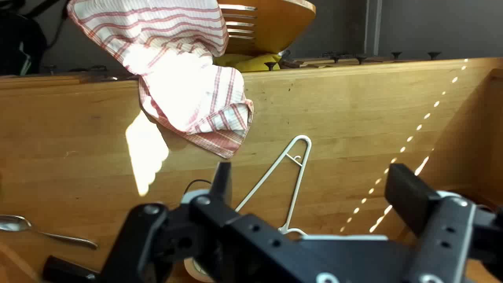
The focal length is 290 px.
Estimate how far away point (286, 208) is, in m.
0.660
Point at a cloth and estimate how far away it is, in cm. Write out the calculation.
Position in the image: (165, 35)
Edges: (139, 88), (223, 19)
Size in the image = √((223 - 139)² + (88 - 19)²) = 109 px
Real size ≈ 20.3 cm
Depth = focal length · real size / size in the image = 290 · 20.3 / 109 = 54.0 cm
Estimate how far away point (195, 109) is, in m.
0.548
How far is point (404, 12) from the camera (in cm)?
114.9
